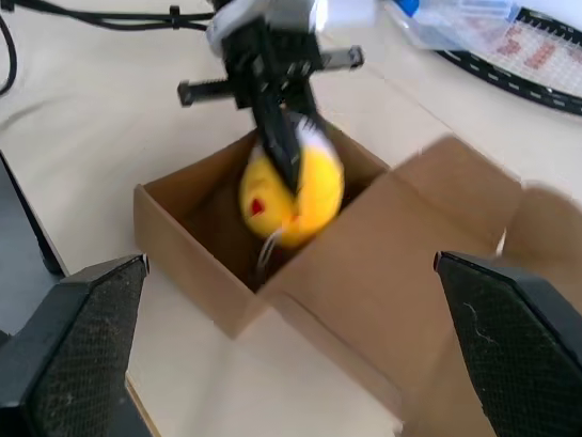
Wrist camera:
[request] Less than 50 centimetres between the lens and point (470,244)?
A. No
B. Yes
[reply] B
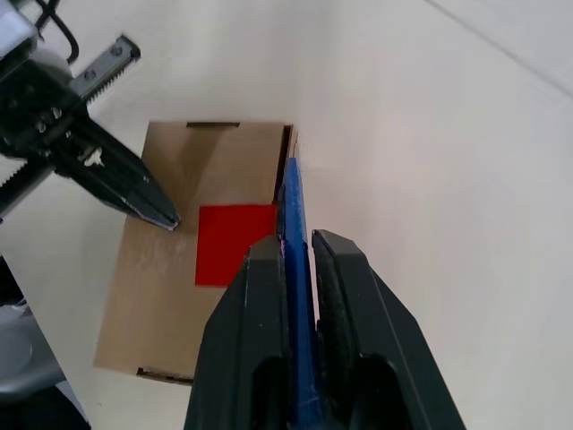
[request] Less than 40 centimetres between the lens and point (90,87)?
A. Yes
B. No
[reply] A
